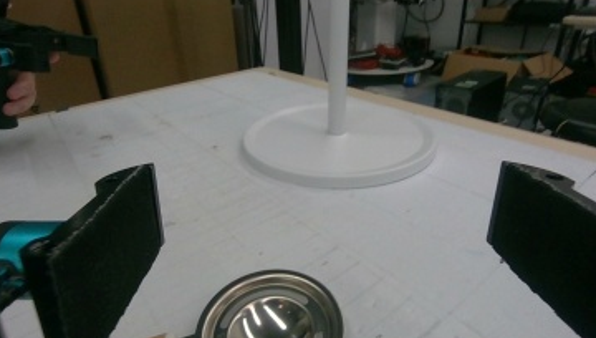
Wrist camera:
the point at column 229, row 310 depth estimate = 19 cm.
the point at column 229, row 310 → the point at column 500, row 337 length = 14 cm.
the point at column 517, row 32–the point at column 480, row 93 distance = 165 cm.
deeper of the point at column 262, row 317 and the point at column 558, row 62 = The point at column 558, row 62.
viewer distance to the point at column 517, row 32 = 280 cm.
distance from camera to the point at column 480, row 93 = 160 cm.
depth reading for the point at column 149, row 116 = 52 cm.
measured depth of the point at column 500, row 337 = 18 cm.
